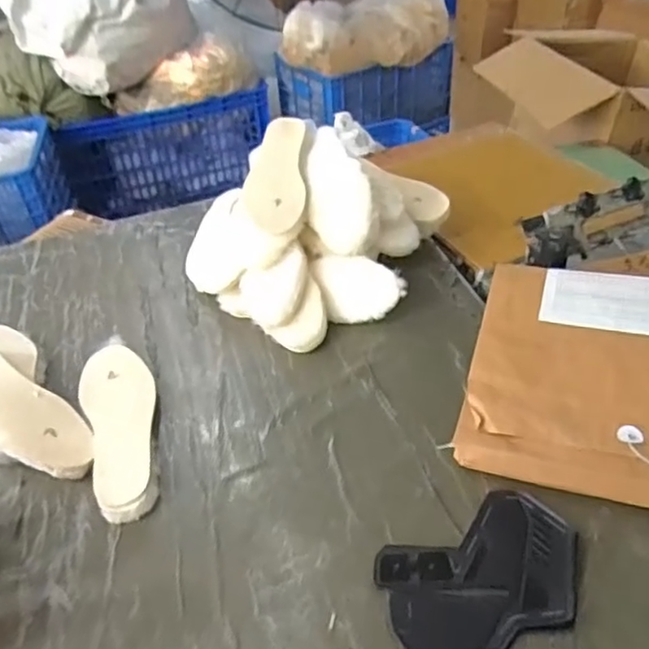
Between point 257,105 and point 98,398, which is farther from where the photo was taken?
point 257,105

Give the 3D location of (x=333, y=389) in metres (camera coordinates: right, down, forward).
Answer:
(0.011, 0.081, 0.799)

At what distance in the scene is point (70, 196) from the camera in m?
2.070

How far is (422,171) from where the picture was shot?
1.201 meters

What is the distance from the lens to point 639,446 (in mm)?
638

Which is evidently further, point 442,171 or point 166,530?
point 442,171

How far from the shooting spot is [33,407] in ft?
2.470

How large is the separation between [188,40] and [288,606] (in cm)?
201.6

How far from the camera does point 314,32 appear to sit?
1967 millimetres

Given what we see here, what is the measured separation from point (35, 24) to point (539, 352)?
1822 mm

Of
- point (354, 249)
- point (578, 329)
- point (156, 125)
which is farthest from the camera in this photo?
point (156, 125)

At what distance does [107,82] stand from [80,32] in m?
0.162

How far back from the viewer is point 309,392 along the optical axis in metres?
0.800

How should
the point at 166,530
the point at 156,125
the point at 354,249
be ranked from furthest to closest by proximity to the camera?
the point at 156,125, the point at 354,249, the point at 166,530

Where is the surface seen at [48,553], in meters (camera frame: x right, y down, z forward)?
(-0.290, 0.241, 0.671)

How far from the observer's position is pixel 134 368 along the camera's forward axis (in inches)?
33.19

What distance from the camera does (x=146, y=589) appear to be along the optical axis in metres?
0.629

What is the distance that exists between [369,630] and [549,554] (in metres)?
0.182

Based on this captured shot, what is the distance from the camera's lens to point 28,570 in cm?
65.8

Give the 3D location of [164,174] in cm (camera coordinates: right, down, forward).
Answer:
(-56.8, -53.3, 226.9)

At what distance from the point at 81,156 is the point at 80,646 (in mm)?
1787

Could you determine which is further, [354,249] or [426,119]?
[426,119]

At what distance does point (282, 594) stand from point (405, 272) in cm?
48.7
